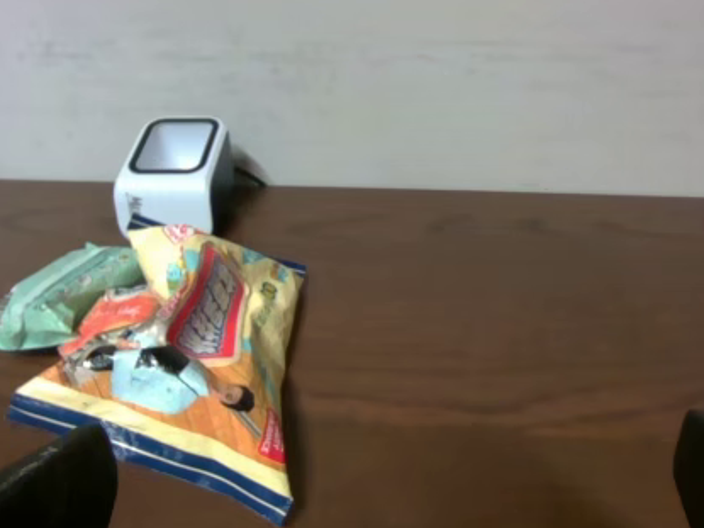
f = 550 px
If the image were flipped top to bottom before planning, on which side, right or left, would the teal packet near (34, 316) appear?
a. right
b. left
b

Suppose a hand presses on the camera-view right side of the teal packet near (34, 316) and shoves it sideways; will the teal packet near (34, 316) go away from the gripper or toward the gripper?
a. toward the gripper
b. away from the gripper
b

